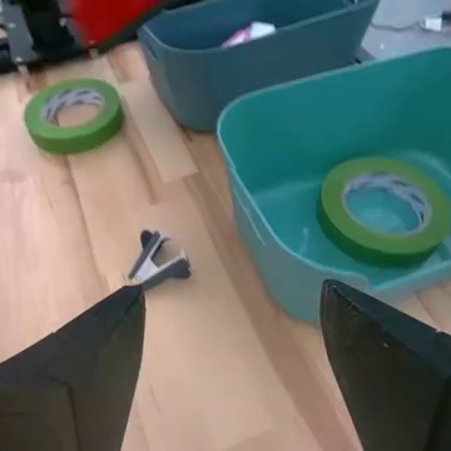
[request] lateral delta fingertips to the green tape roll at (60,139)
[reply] 17.2 cm to the left, more or less.
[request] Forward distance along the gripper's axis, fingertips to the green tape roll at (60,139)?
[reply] 38.3 cm.
